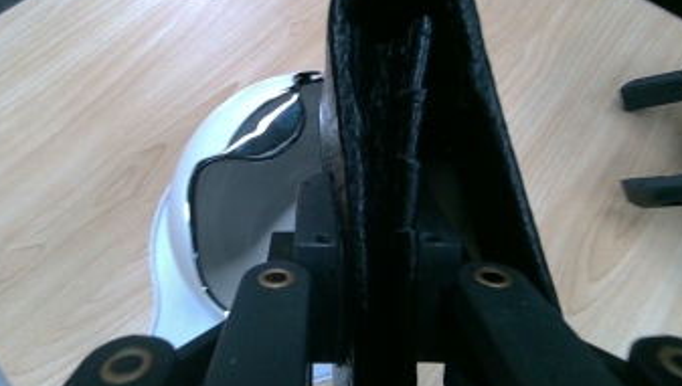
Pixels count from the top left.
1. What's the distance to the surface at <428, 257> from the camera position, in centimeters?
8.1
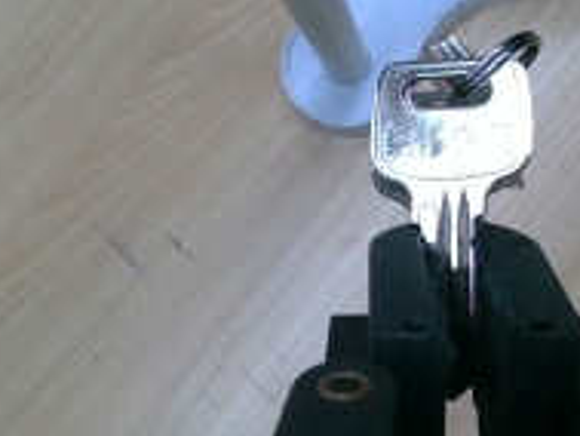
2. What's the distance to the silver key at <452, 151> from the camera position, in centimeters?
10.8
